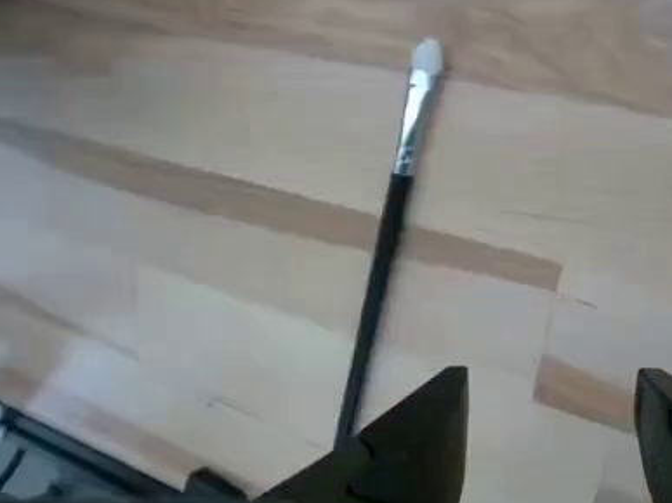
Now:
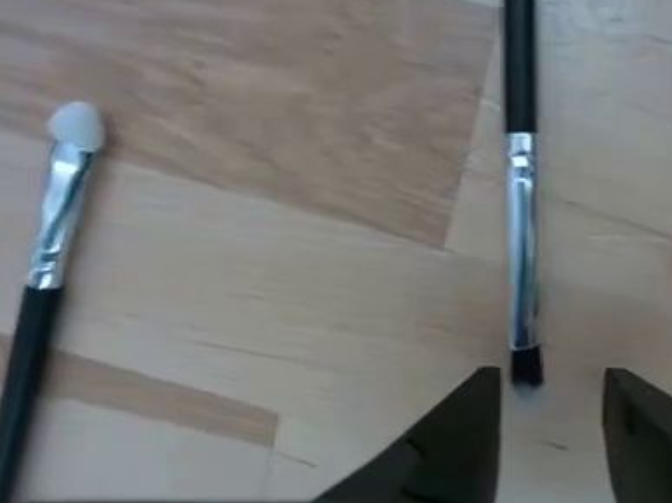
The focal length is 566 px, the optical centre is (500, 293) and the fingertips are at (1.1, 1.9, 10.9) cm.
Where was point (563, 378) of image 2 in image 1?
out of view
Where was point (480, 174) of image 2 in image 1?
out of view
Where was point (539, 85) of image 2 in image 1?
out of view
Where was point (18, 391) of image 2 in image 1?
[382, 256]
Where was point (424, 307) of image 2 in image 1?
out of view
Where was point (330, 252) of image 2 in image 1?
[605, 133]
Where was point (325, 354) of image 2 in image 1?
[598, 215]
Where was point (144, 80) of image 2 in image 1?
[469, 17]
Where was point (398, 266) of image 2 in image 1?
[660, 139]
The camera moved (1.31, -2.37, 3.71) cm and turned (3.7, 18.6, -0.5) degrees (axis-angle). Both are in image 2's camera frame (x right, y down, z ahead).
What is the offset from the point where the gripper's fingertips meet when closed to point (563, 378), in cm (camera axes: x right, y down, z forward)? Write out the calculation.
In image 1: out of view, so can't triangulate
Depth by eye ≈ 11.4 cm
Right of the camera = (x - centre x) * depth / focal length = (563 - 500) * 11.4 / 566 = 1.3 cm
Down from the camera = (y - centre y) * depth / focal length = (378 - 293) * 11.4 / 566 = 1.7 cm
Offset = (right, down, depth) - fingertips = (1.3, 1.7, 11.4) - (1.1, 1.9, 10.9) = (0.2, -0.2, 0.5) cm
Would the fingertips close on that exact spot? yes
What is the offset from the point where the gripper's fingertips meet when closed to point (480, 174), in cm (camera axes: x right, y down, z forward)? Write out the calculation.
In image 1: out of view, so can't triangulate
Depth by eye ≈ 10.8 cm
Right of the camera = (x - centre x) * depth / focal length = (480 - 500) * 10.8 / 566 = -0.4 cm
Down from the camera = (y - centre y) * depth / focal length = (174 - 293) * 10.8 / 566 = -2.3 cm
Offset = (right, down, depth) - fingertips = (-0.4, -2.3, 10.8) - (1.1, 1.9, 10.9) = (-1.5, -4.2, -0.1) cm
Would the fingertips close on that exact spot? no
